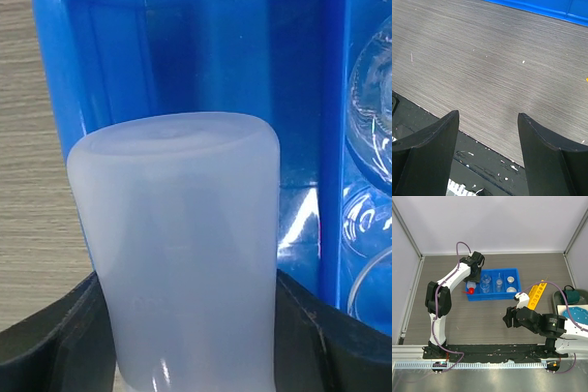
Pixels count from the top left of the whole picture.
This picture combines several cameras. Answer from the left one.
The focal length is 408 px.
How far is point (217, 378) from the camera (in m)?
0.12
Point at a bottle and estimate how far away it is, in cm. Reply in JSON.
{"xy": [179, 273], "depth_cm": 10.2}
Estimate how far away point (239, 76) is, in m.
0.19
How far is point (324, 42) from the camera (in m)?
0.18
